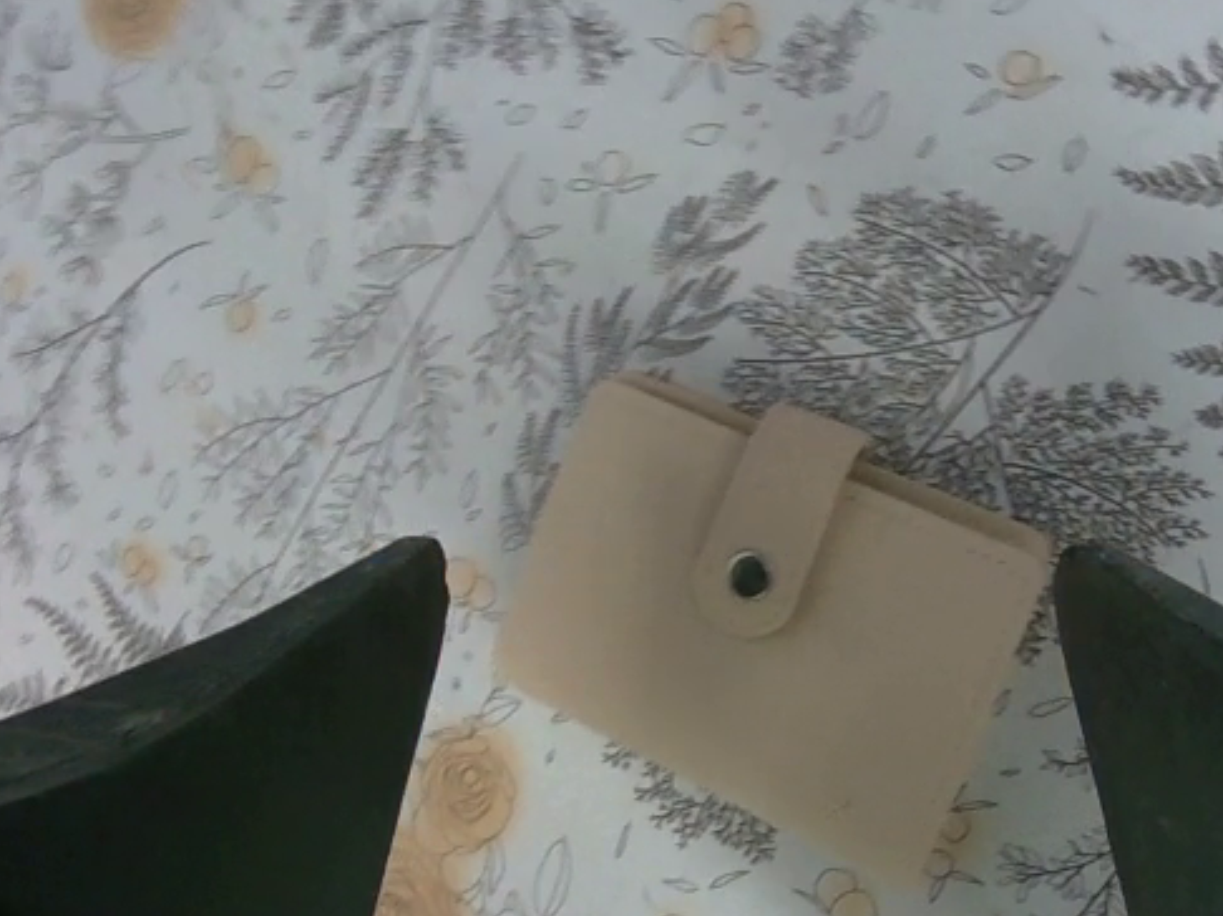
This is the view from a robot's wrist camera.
- Would the tan cover make it through a 2 in-wide passage? Return JSON.
- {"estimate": false}
- How far from the camera would you say the tan cover is? Use inches. Return JSON.
- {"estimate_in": 8.6}
